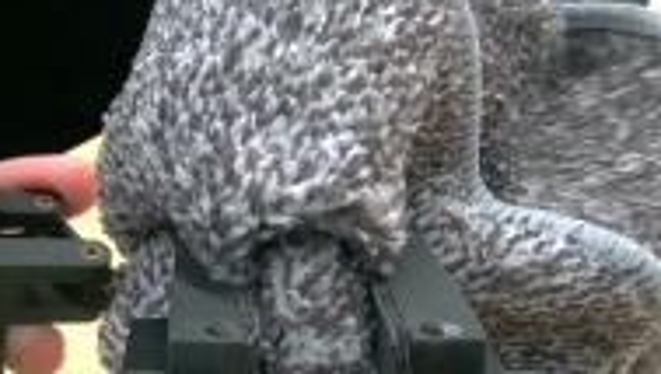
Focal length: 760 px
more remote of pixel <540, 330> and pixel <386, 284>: pixel <540, 330>
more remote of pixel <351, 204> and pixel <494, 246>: pixel <494, 246>
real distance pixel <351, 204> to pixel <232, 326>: 1.8 cm
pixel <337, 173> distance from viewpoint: 8.2 cm
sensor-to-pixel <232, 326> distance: 7.7 cm
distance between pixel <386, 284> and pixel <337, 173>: 1.4 cm
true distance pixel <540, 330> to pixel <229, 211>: 5.1 cm
